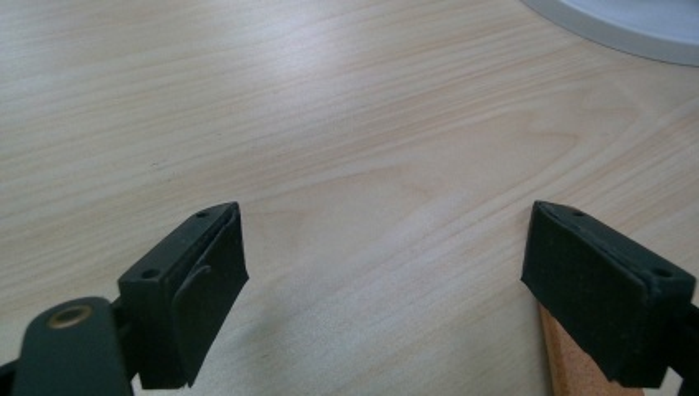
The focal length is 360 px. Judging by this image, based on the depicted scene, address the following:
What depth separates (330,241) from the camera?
139 mm

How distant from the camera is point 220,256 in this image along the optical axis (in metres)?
0.083

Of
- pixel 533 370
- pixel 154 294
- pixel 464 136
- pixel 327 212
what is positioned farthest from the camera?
pixel 464 136

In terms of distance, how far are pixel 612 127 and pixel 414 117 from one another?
9.8 cm

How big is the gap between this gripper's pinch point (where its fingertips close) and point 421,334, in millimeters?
43

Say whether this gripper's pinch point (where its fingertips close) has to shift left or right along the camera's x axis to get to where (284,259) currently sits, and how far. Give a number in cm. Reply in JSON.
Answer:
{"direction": "left", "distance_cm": 3.4}

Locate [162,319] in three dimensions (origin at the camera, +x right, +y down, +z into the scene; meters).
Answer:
(-0.033, 0.022, 0.063)

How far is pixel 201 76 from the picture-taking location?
0.181m

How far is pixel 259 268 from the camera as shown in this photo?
0.433 feet

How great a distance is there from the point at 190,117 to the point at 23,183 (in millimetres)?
70

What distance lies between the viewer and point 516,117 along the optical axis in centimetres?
17.6

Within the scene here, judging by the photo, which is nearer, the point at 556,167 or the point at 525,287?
the point at 525,287

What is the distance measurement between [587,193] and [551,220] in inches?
3.61

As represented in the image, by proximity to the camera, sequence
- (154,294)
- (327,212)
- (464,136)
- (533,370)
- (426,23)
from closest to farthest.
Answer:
(154,294)
(533,370)
(327,212)
(464,136)
(426,23)

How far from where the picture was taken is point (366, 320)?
0.407 feet

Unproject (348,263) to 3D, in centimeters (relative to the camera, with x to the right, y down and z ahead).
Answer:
(0.0, 2.4, 13.4)

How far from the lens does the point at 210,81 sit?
0.180 meters

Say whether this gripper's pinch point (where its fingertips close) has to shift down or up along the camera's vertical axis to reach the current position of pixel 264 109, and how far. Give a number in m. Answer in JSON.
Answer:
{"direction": "up", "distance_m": 0.050}

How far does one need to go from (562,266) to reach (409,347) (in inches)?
2.33

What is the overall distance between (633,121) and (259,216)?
187 millimetres

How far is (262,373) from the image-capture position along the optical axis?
0.114 meters

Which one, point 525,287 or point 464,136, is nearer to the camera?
point 525,287

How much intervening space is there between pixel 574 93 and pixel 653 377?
162 millimetres

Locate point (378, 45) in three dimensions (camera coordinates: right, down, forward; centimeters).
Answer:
(1.6, -8.6, 20.0)

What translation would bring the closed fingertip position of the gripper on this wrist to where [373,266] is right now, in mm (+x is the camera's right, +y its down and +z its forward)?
(-1, 18, 20)

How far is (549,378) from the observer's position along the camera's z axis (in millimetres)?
116

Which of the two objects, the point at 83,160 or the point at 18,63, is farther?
the point at 18,63
